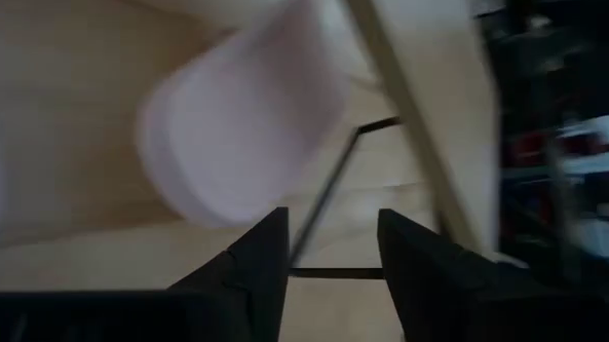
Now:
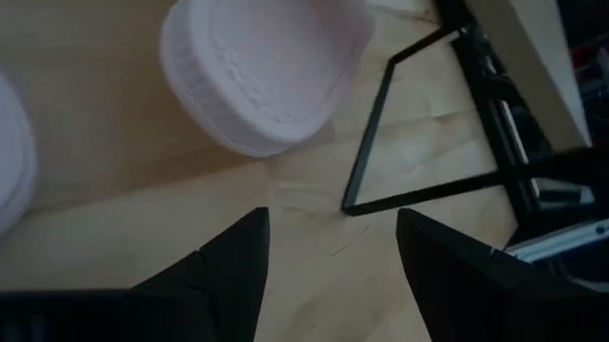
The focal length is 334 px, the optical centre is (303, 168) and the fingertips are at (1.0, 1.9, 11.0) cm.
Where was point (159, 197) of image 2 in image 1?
[109, 238]
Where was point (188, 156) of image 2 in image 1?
[145, 202]
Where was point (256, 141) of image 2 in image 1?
[205, 217]
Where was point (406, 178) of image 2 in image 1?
[351, 243]
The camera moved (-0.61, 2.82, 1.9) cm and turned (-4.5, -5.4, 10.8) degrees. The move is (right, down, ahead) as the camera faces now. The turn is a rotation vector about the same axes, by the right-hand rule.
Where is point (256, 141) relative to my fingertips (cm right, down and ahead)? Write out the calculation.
Match in image 1: (205, 217)
Lens distortion: small
Corrected for the turn = (205, 217) rotated by (4.5, 5.4, -10.8) degrees = (247, 204)
Shift in y = 204 - 141 = 63 px
Pixels from centre = 204 - 168 = 36 px
Depth = (focal length * move down - pixels from centre * move ahead) / shift = (334 * 2.82 - 36 * 1.9) / 63 = (941.88 - 68.4) / 63 = 873.48 / 63 = 13.9 cm
Right of the camera = (x - centre x) * depth / focal length = (256 - 303) * 13.9 / 334 = -2.0 cm
Down from the camera = (y - centre y) * depth / focal length = (141 - 168) * 13.9 / 334 = -1.1 cm
Offset = (right, down, depth) - fingertips = (-2.0, -1.1, 13.9) - (1.0, 1.9, 11.0) = (-3.0, -3.0, 2.9) cm
Between the fingers? no
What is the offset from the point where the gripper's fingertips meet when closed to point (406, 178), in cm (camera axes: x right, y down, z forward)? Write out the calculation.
Match in image 1: (351, 243)
Lens distortion: small
Corrected for the turn = (351, 243) rotated by (4.5, 5.4, -10.8) degrees = (394, 204)
Shift in y = 204 - 178 = 26 px
Pixels from centre = 204 - 168 = 36 px
Depth = (focal length * move down - pixels from centre * move ahead) / shift = (334 * 2.82 - 36 * 1.9) / 26 = (941.88 - 68.4) / 26 = 873.48 / 26 = 33.6 cm
Right of the camera = (x - centre x) * depth / focal length = (406 - 303) * 33.6 / 334 = 10.4 cm
Down from the camera = (y - centre y) * depth / focal length = (178 - 168) * 33.6 / 334 = 1.0 cm
Offset = (right, down, depth) - fingertips = (10.4, 1.0, 33.6) - (1.0, 1.9, 11.0) = (9.4, -0.9, 22.6) cm
Between the fingers? no
